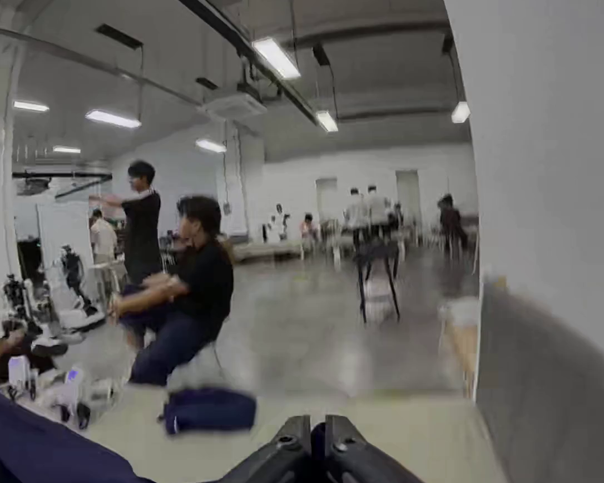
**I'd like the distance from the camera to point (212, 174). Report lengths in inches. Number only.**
358.5

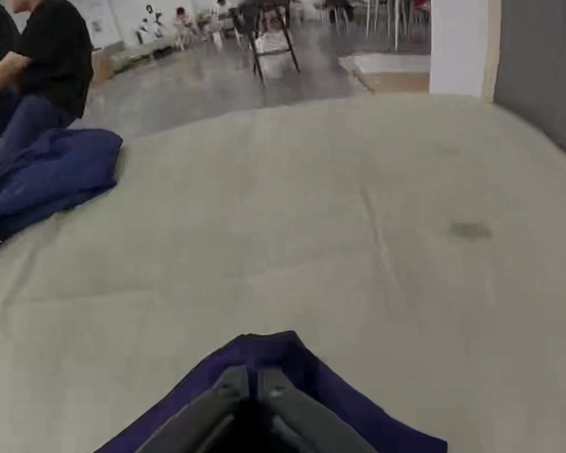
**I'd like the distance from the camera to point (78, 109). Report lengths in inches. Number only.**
34.4

